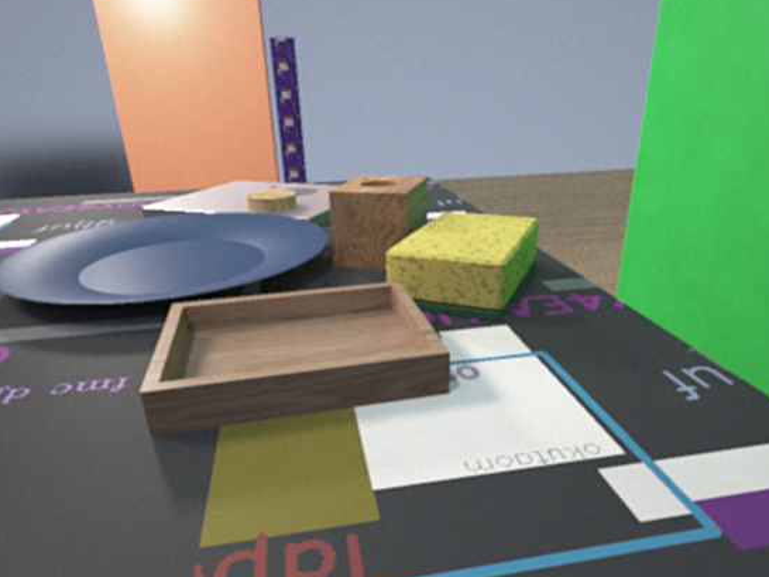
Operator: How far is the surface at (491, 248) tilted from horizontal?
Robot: 0°
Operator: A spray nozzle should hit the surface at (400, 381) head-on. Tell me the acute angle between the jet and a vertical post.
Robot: 90°
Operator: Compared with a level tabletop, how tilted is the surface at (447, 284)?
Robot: 90°
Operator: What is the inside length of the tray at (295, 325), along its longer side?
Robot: 0.11 metres
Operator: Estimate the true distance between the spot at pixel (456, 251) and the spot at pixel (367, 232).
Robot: 0.10 metres
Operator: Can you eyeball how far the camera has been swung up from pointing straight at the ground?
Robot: 70°
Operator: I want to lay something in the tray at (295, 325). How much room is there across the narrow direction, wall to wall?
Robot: 0.08 metres
